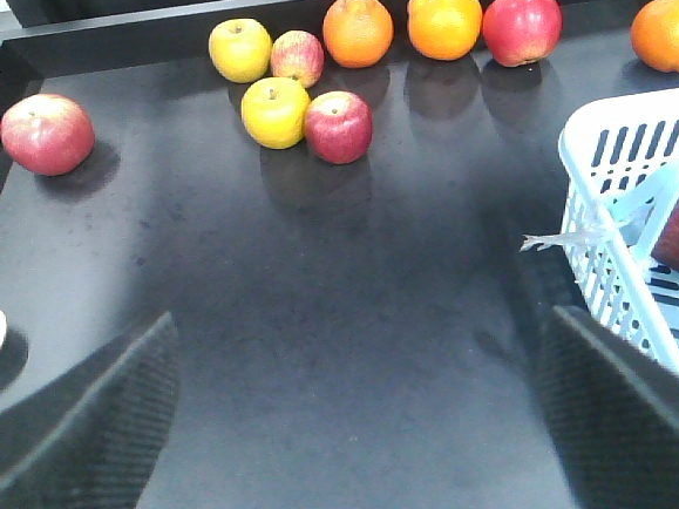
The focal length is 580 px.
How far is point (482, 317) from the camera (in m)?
0.520
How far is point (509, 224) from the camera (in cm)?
58.3
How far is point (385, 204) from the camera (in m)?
0.610
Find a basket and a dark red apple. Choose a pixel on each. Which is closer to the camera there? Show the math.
Basket: pixel (642, 150), depth: about 50.9 cm
Dark red apple: pixel (45, 128), depth: about 62.1 cm
Depths: 50.9 < 62.1
Closer to the camera: basket
